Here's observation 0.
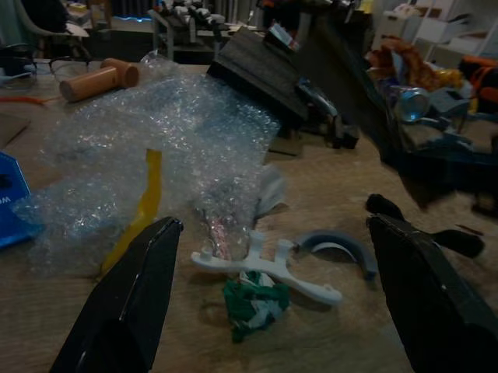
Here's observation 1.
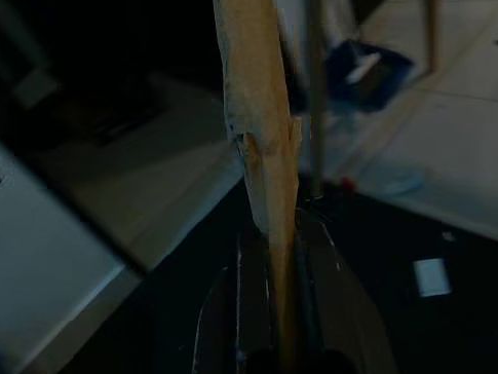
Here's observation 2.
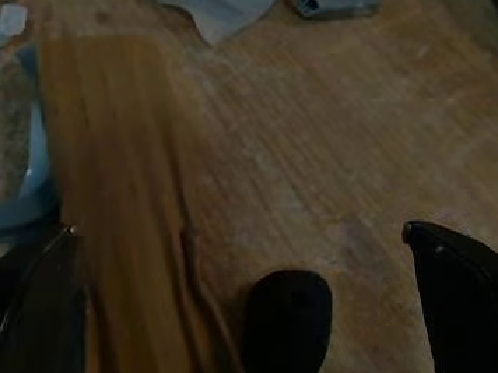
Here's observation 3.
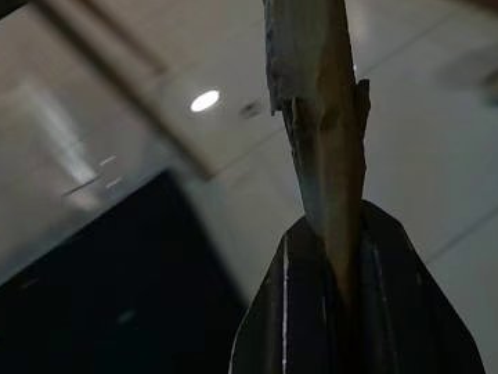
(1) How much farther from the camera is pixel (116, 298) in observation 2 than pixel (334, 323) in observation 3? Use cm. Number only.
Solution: 5.2
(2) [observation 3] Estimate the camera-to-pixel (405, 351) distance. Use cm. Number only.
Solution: 6.8
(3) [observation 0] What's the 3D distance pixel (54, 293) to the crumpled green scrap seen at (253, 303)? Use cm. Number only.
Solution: 12.4
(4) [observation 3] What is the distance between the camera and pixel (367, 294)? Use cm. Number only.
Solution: 7.7
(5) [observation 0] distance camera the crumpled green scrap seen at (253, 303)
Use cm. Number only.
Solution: 19.7
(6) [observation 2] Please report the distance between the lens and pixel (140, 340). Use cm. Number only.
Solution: 12.1
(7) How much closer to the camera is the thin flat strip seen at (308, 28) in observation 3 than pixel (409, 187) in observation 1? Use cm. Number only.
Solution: 95.1
